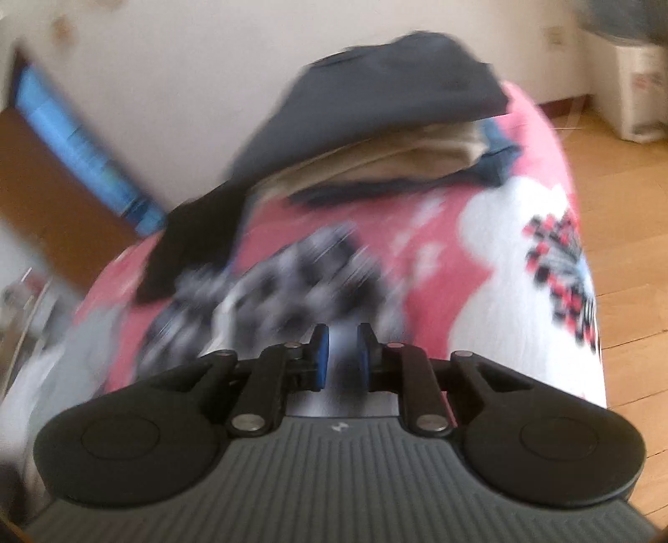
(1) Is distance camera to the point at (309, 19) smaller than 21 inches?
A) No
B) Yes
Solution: A) No
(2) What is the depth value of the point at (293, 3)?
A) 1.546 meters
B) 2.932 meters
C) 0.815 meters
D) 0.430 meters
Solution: C) 0.815 meters
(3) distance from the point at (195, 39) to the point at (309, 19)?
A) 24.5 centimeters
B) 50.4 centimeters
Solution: B) 50.4 centimeters
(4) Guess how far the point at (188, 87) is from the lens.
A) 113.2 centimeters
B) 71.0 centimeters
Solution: A) 113.2 centimeters
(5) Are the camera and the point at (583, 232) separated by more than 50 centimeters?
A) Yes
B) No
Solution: A) Yes
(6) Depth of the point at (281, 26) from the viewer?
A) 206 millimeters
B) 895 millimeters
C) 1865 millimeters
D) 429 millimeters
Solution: B) 895 millimeters
